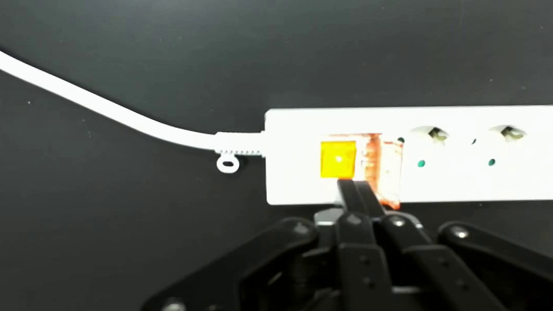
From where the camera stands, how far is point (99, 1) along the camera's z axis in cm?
22.0

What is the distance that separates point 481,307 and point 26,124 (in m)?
0.258

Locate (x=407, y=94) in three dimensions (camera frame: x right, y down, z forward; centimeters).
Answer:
(8.1, -3.8, 23.4)

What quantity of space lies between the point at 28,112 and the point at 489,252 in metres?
0.254

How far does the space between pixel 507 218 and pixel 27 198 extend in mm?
319

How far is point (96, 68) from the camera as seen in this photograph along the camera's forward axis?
229 mm

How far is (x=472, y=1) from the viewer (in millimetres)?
221

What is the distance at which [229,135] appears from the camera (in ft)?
0.731

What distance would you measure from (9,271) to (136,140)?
13.1 cm

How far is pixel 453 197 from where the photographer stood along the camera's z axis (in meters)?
0.220

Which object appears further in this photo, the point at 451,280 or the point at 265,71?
the point at 265,71

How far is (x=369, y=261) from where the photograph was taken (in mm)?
97

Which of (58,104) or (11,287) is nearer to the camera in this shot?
(58,104)

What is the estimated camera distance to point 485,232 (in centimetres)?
12.1

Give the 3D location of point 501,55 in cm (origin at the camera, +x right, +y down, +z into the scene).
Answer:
(13.6, -6.1, 22.9)

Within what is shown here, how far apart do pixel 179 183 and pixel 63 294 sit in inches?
4.66

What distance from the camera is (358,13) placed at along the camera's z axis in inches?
8.75

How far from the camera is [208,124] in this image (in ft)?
0.780

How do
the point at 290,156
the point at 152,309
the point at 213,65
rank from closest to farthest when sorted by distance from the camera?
the point at 152,309, the point at 290,156, the point at 213,65

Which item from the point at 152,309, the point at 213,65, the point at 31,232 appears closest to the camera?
the point at 152,309

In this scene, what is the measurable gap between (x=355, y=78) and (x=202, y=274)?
0.169 m

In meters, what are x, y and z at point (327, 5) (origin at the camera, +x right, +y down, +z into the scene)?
(0.029, -0.087, 0.221)

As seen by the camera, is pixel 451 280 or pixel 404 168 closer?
pixel 451 280
